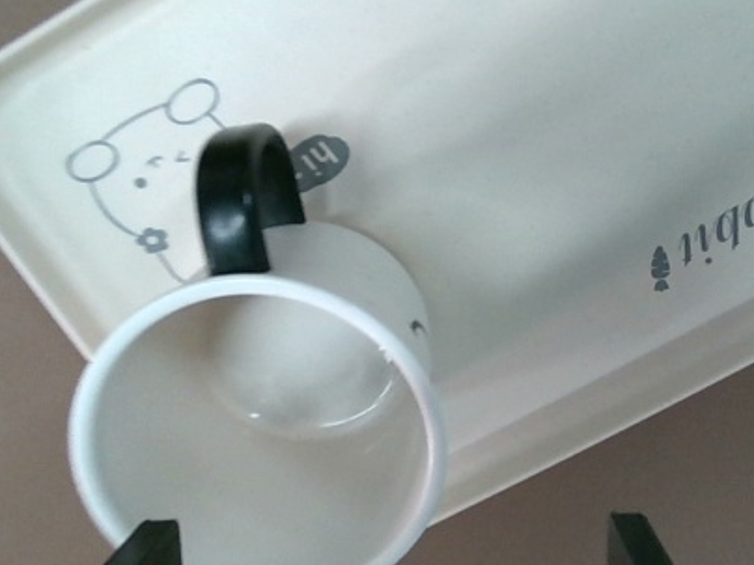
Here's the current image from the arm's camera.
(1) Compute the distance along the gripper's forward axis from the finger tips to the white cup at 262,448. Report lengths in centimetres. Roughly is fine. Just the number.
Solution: 9
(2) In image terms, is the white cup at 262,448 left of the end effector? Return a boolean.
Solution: true
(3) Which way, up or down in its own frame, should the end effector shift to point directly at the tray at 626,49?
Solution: up
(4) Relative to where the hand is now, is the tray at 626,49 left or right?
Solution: right
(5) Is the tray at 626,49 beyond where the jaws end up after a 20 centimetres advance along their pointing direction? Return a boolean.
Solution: false
